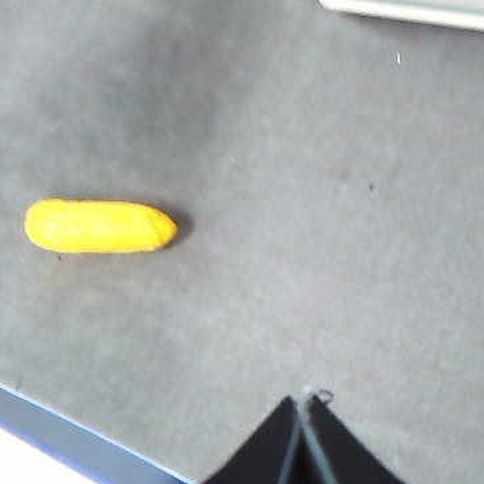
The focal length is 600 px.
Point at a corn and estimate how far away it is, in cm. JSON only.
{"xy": [60, 226], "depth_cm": 48.2}
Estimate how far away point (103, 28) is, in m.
0.592
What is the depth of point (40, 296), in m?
0.521
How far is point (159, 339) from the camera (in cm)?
47.7
